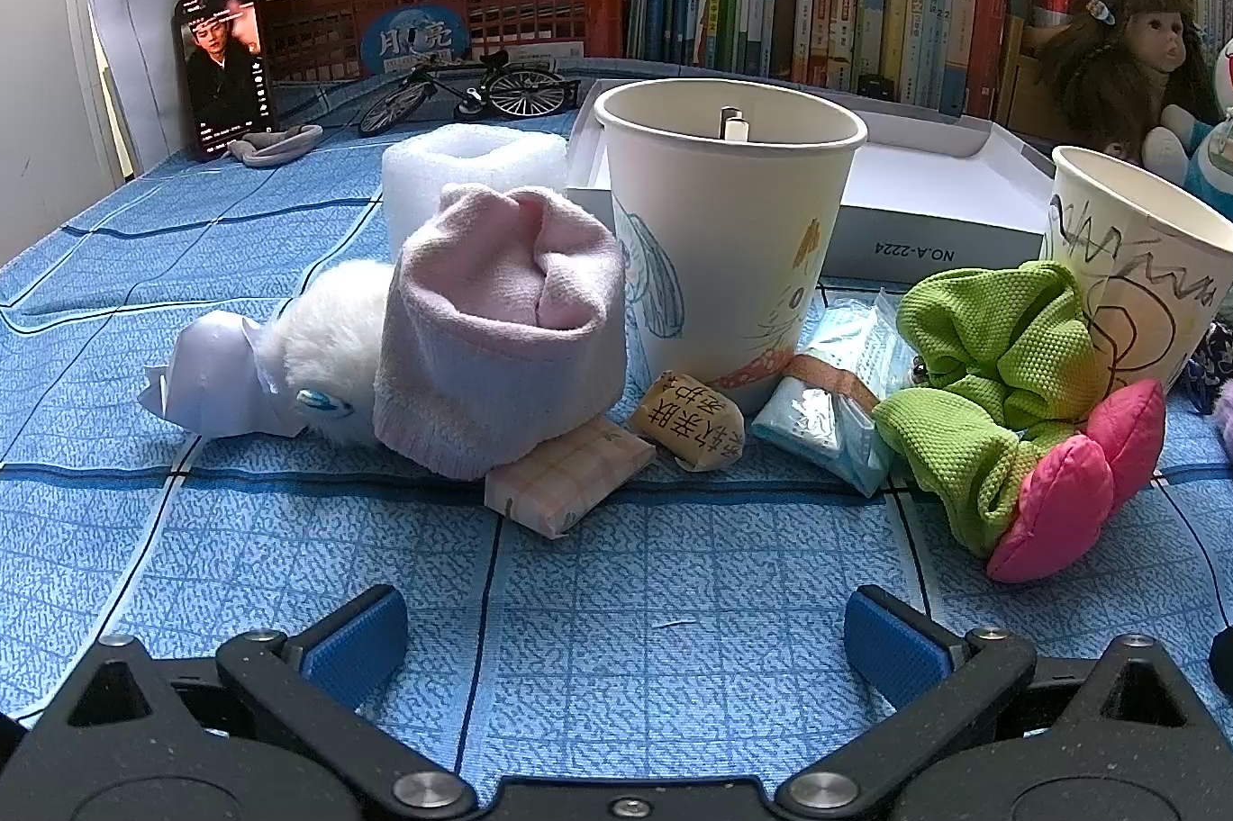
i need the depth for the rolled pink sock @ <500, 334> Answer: 0.138 m
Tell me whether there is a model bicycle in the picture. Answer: Yes, there is a small black model bicycle near the back.
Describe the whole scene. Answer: A surface covered with a blue patterned cloth holds paper cups with drawings on them, a rolled pink fabric item, a fluffy white object, a green fabric item with pink ends and several small packets. Behind them are a shallow white box, a model bicycle, a row of books and a doll with long brown hair. The two jaws of a black gripper with blue pads are open at the bottom of the view.
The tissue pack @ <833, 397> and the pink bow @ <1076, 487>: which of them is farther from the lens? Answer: The tissue pack
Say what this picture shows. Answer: A black gripper with blue pads faces a group of small household items on a blue patterned cloth, including paper cups, fabric items and small packets.
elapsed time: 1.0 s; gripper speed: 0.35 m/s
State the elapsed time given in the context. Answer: The elapsed time is 1.0 s.
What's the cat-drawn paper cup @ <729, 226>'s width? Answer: 0.062 m
